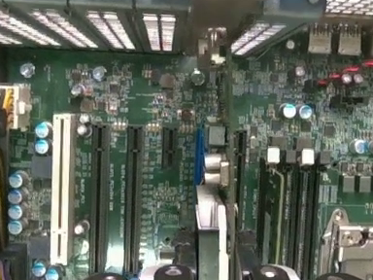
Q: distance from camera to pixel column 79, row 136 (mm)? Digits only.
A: 225
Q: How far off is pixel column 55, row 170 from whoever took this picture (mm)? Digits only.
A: 216
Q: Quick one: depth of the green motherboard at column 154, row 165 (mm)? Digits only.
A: 231
